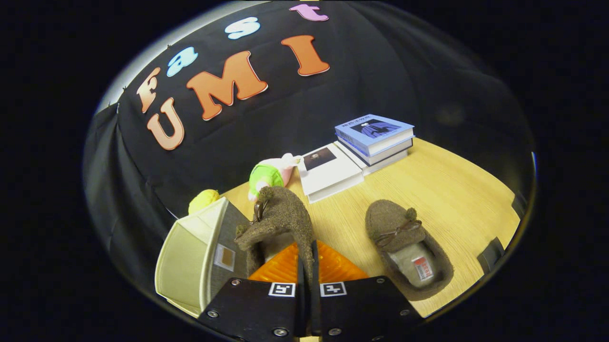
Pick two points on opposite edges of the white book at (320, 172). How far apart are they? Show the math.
Actual size ≈ 16.7 cm
Opposite edges: (301, 181), (351, 160)
Size in pixels = √((351 − 301)² + (181 − 160)²) = 54 px
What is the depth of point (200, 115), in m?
0.576
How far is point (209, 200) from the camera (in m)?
0.519
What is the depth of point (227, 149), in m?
0.704
